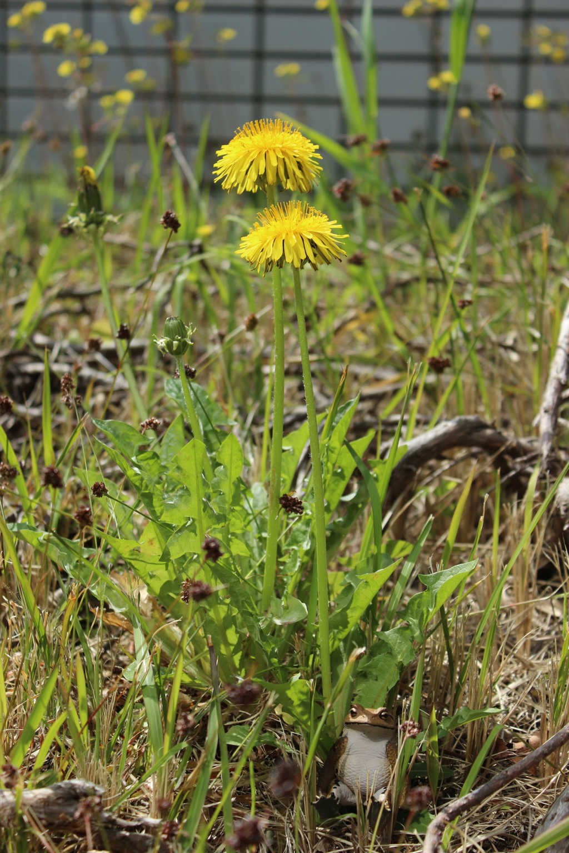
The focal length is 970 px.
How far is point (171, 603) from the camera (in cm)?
39.2
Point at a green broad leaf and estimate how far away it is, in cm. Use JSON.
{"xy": [358, 602], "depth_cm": 36.5}
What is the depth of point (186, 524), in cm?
37.1
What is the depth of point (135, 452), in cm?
40.8
